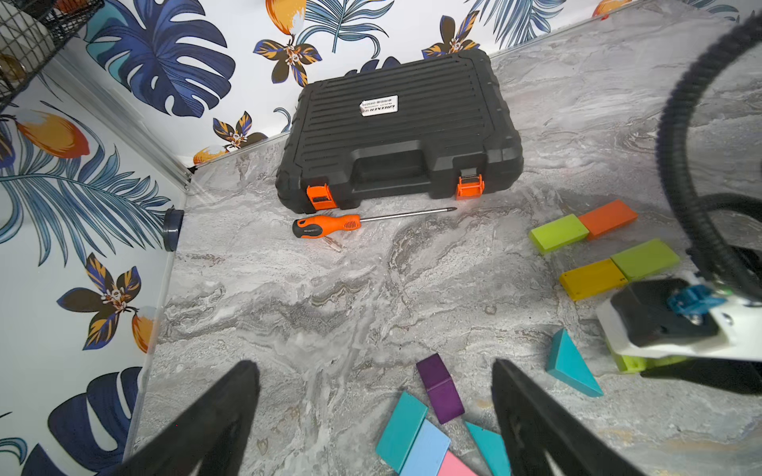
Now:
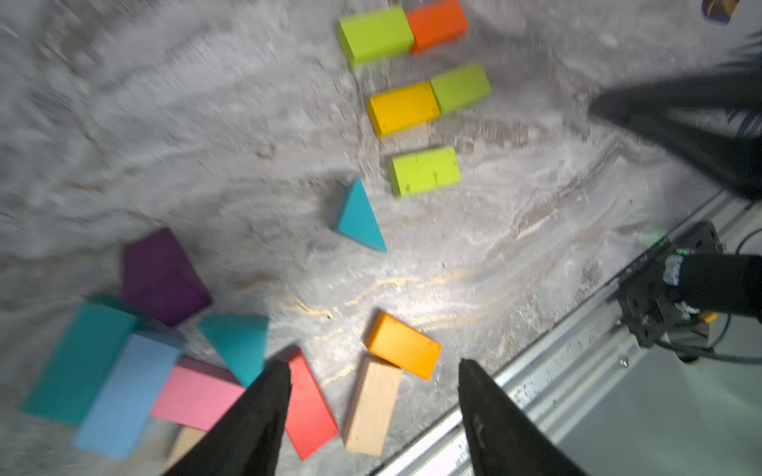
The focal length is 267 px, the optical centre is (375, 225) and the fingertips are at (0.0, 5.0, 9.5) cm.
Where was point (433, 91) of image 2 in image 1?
[615, 264]
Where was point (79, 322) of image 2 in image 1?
[400, 405]
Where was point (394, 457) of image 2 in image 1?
out of view
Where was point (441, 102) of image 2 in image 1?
[627, 272]
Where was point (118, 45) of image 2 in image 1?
[416, 258]
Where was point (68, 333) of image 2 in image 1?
[396, 410]
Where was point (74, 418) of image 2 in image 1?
[397, 469]
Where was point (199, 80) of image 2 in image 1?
[451, 271]
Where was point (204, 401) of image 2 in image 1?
out of view
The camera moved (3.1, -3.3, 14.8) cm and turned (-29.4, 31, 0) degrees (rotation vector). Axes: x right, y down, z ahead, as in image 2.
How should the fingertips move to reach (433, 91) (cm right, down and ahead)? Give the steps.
Match in image 1: (615, 264)
Lens distortion: small, but non-square pixels can throw off triangulation
Depth: about 23.3 cm
Right of the camera: about 5.1 cm
Down from the camera: about -10.9 cm
From the fingertips = (right, down, depth) - fingertips = (5.1, -10.9, 23.3) - (0.0, 5.0, 9.5) = (5.1, -15.9, 13.8) cm
Would closing now pinch that exact spot? no
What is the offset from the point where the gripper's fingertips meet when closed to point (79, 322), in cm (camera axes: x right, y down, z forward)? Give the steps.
Match in image 1: (400, 405)
Lens distortion: small
Without the rotation = (400, 405) rotated by (29.4, -31, 0) degrees = (253, 252)
Disparity in x = 253 - 79 = 174 px
Pixels from centre = 253 - 375 = -122 px
Depth = (focal length * move right - pixels from centre * move ahead) / disparity = (267 * 3.1 - (-122) * 14.8) / 174 = (827.7 - (-1805.6)) / 174 = 2633.3 / 174 = 15.1 cm
Right of the camera: about -16.8 cm
Down from the camera: about 5.2 cm
From the fingertips = (right, down, depth) - fingertips = (-16.8, 5.2, 15.1) - (0.0, 5.0, 9.5) = (-16.8, 0.2, 5.6) cm
Would closing now pinch that exact spot? no
